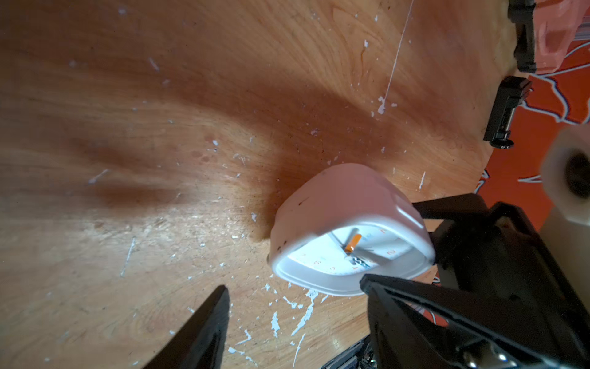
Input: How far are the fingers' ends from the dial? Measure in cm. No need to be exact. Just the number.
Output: 9
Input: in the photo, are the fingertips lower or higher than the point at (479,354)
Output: higher
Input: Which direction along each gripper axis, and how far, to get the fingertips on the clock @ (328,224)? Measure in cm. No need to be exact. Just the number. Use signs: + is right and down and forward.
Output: (+2, -1, +3)
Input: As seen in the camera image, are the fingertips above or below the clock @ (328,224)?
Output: below
